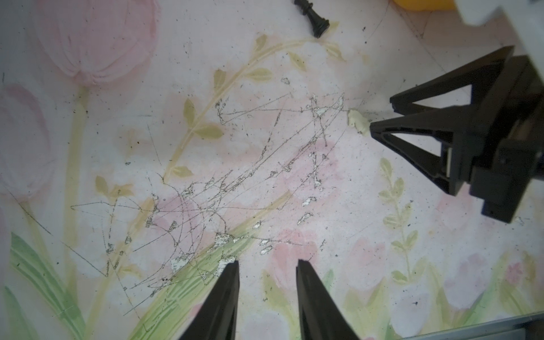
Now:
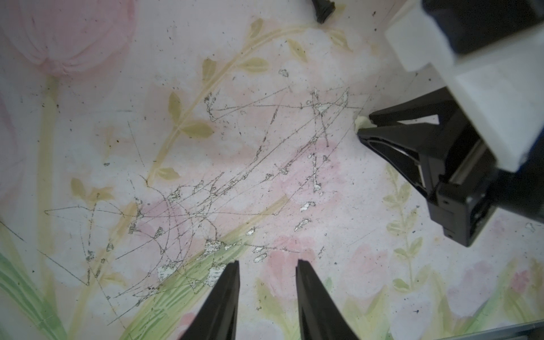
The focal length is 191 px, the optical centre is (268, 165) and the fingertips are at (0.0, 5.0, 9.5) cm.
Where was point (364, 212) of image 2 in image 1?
[361, 206]
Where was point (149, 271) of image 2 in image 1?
[163, 263]
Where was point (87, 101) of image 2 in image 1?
[112, 107]
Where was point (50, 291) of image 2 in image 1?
[71, 282]
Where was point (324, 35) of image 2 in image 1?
[320, 48]
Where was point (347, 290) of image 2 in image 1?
[348, 282]
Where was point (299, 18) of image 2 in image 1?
[298, 33]
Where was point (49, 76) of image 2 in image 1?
[81, 86]
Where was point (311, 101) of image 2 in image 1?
[310, 105]
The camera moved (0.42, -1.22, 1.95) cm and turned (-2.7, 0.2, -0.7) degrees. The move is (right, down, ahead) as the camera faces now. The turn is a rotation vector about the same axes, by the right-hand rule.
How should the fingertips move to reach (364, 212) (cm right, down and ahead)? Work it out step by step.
In image 1: (361, 206)
Lens distortion: small
With the camera's turn undone = (361, 206) rotated by (2.7, -0.2, 0.7) degrees = (359, 198)
Parallax in y = 198 - 212 = -14 px
Pixels from centre = 198 - 165 = 33 px
Depth = (focal length * move down - pixels from centre * move ahead) / parallax = (191 * (-1.22) - 33 * 1.95) / (-14) = (-233.02 - 64.35) / (-14) = -297.37 / (-14) = 21.2 cm
Right of the camera: about 10.7 cm
Down from the camera: about 4.8 cm
Offset = (right, down, depth) - fingertips = (10.7, 4.8, 21.2) - (0.0, 5.0, 9.5) = (10.7, -0.2, 11.7) cm
Between the fingers? no
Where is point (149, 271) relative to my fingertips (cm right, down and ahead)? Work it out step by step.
In image 1: (163, 263)
Lens distortion: small
With the camera's turn undone = (163, 263) rotated by (2.7, -0.2, 0.7) degrees = (163, 251)
Parallax in y = 251 - 271 = -20 px
Pixels from centre = 251 - 165 = 86 px
Depth = (focal length * move down - pixels from centre * move ahead) / parallax = (191 * (-1.22) - 86 * 1.95) / (-20) = (-233.02 - 167.7) / (-20) = -400.72 / (-20) = 20.0 cm
Right of the camera: about -12.4 cm
Down from the camera: about 10.4 cm
Offset = (right, down, depth) - fingertips = (-12.4, 10.4, 20.0) - (0.0, 5.0, 9.5) = (-12.4, 5.4, 10.5) cm
Between the fingers? no
